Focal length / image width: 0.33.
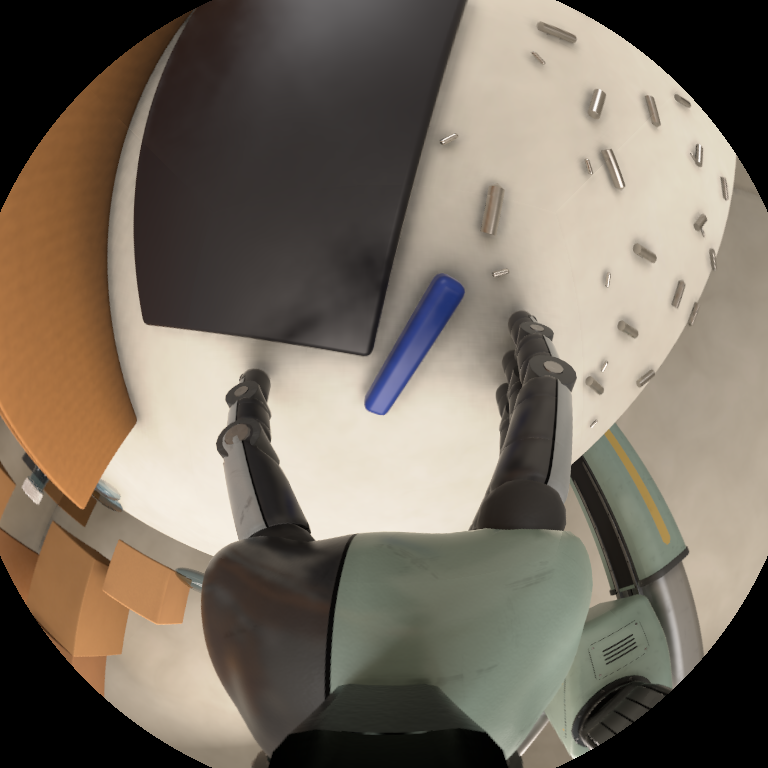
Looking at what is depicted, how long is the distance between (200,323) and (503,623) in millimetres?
167

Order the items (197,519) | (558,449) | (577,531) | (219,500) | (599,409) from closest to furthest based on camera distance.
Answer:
(558,449) < (599,409) < (219,500) < (197,519) < (577,531)

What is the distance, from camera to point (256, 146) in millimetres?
66

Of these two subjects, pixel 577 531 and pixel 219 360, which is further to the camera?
pixel 577 531

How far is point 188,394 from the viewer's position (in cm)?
15.9

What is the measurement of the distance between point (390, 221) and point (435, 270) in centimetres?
3.4

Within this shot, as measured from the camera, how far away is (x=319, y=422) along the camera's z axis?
0.574ft

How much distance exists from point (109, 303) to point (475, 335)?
0.266m

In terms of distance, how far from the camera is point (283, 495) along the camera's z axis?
0.069m

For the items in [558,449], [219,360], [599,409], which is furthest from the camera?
[599,409]

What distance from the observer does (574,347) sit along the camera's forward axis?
0.140 metres

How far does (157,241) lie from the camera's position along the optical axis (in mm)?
83

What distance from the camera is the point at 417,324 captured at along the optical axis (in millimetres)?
118

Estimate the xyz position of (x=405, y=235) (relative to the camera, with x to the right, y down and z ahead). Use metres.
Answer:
(0.010, -0.070, 0.105)

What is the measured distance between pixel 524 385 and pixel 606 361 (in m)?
0.148

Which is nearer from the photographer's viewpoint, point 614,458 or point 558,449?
point 558,449

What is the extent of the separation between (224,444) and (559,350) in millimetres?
195

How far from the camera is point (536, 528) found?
3.3 cm

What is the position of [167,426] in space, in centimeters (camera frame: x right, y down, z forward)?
(-21.2, 4.2, 18.2)

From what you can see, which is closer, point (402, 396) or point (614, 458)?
point (402, 396)

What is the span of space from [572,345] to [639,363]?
10.5cm

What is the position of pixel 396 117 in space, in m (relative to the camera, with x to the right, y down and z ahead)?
(0.005, -0.110, 0.063)

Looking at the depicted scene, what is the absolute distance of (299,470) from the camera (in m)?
0.212
